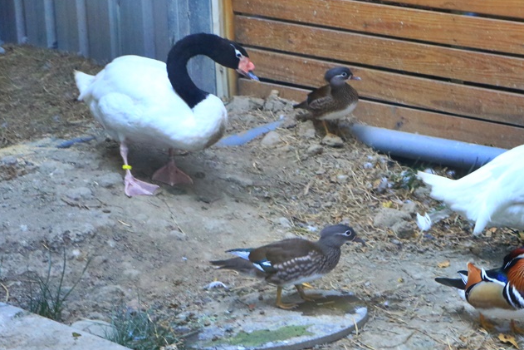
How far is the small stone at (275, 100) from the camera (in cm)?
686.3
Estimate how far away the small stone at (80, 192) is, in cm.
515.6
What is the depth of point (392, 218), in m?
5.656
